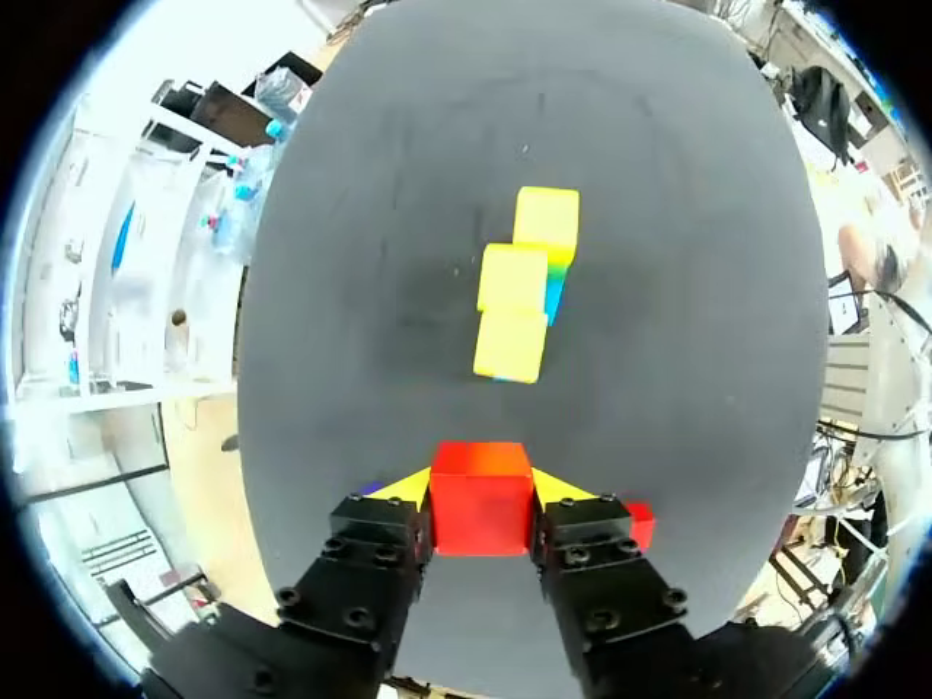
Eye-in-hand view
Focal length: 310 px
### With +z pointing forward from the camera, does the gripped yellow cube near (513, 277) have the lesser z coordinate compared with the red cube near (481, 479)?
no

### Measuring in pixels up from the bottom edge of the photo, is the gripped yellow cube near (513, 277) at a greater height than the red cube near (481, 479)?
yes

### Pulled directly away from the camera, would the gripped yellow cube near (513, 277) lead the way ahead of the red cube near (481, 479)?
yes

